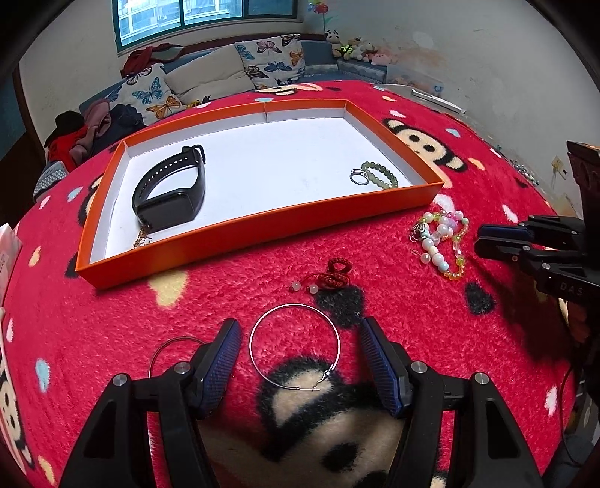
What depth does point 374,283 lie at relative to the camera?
0.147 meters

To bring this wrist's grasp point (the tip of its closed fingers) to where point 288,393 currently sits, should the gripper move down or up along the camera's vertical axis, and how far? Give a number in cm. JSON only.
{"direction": "down", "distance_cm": 3.4}

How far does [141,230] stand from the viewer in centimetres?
15.5

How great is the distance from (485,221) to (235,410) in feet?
0.931

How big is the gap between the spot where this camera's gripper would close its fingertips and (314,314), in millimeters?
9

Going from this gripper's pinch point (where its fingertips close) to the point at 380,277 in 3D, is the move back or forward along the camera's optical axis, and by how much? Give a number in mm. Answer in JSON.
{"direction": "forward", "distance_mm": 19}

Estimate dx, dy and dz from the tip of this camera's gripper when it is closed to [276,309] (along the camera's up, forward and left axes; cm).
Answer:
(0.7, 0.2, 1.4)

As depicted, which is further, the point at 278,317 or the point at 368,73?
the point at 368,73

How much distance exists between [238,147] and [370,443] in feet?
0.898

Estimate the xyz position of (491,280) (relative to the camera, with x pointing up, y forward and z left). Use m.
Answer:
(-0.017, 0.151, -0.168)

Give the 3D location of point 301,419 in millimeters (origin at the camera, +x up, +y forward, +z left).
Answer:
(-81, 98, 0)

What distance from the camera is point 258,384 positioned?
108 millimetres

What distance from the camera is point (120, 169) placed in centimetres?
18.5

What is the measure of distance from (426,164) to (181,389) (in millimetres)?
247

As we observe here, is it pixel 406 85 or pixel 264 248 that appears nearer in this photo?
pixel 264 248

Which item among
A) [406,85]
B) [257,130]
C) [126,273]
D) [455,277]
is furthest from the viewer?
[406,85]

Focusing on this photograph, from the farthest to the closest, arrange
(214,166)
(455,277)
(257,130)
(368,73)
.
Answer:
(368,73)
(257,130)
(214,166)
(455,277)

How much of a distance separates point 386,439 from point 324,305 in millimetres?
89

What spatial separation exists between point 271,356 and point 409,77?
2.079m

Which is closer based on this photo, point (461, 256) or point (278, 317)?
point (278, 317)

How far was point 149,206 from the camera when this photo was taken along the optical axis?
138 mm

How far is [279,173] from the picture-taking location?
0.648 feet

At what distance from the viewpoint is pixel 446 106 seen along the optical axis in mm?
457

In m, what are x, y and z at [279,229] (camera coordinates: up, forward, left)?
(0.021, 0.149, 0.014)

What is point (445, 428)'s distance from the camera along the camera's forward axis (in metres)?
0.090

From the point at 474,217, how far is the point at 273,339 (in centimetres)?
23.5

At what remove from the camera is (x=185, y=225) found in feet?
0.526
